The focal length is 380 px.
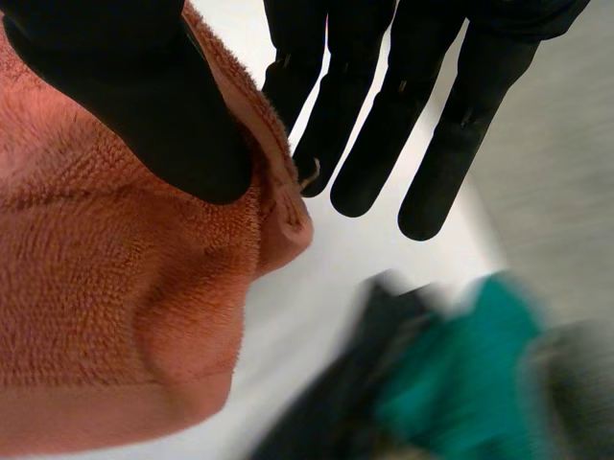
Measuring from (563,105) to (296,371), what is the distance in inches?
18.55

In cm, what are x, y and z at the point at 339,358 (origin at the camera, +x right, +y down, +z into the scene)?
(2.8, 10.4, 29.7)

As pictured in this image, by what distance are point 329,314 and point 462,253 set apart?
270 mm

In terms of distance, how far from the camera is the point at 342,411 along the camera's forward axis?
9.59 inches

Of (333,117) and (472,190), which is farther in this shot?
(472,190)

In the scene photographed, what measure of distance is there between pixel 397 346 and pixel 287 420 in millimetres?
98

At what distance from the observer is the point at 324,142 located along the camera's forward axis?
13.1 cm

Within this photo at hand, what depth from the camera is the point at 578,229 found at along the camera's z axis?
1.644 feet

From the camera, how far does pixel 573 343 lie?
0.31m

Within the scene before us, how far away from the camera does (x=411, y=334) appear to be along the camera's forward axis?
29.8 centimetres

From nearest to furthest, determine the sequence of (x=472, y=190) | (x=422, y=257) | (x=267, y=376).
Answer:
(x=267, y=376)
(x=422, y=257)
(x=472, y=190)

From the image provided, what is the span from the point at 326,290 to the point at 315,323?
0.101 ft

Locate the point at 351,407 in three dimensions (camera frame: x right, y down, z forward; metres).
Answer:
(0.031, 0.118, 0.245)

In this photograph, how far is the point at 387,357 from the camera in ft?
0.91

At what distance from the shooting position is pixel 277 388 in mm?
261

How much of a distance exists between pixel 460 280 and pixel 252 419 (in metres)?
0.33

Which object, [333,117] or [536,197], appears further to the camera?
[536,197]

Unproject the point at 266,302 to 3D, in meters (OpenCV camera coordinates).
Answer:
(-0.027, 0.055, 0.276)

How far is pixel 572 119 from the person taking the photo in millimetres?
475

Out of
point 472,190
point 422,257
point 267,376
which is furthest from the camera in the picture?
point 472,190

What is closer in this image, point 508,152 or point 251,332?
point 251,332

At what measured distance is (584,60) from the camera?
456 millimetres

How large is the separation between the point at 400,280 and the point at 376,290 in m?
0.04
